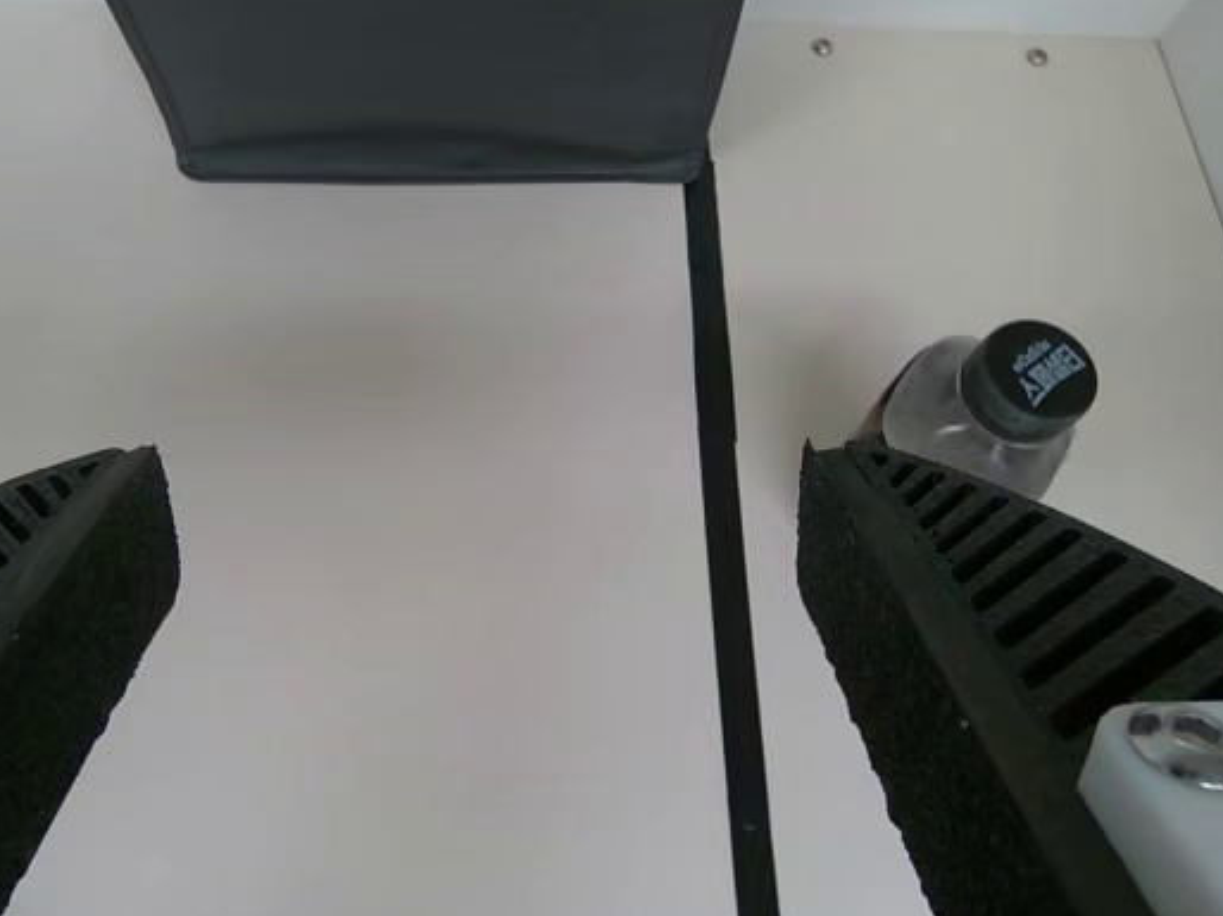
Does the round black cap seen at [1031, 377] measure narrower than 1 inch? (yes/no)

No

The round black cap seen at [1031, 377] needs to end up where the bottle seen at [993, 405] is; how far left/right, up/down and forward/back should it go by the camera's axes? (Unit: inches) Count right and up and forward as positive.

[-0.5, -0.4, 0.0]

